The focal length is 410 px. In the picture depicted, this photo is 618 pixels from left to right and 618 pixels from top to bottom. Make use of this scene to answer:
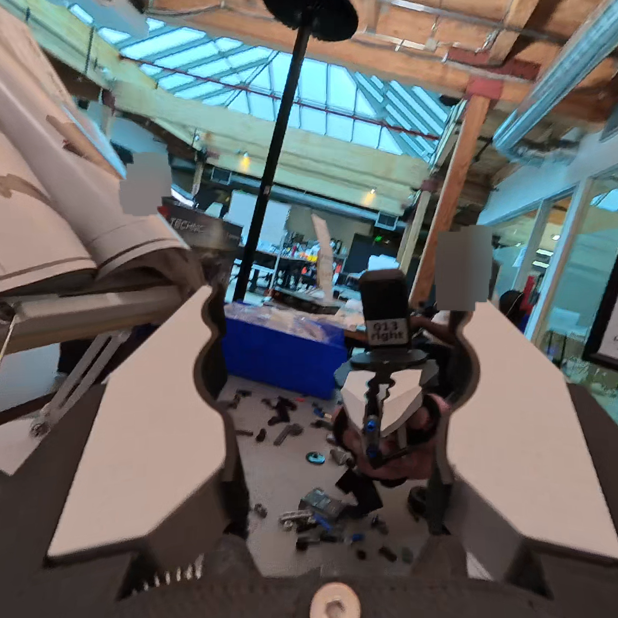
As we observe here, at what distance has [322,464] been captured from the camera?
50.1cm

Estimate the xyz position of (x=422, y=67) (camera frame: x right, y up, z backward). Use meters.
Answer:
(1.170, 2.417, -4.194)

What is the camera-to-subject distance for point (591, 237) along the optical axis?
4.109 metres

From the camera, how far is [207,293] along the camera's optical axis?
123 mm

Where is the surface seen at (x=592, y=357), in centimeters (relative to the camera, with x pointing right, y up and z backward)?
(59.4, -10.4, -81.7)

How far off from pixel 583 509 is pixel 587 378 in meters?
5.187

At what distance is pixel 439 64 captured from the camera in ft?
13.654

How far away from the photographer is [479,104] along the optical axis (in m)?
4.063

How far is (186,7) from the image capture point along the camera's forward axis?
454.7 cm

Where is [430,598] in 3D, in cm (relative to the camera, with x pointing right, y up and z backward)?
(1.5, -3.5, -4.8)

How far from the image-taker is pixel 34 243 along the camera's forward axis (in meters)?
0.227

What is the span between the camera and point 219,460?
72 mm

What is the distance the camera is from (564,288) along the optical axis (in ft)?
13.998
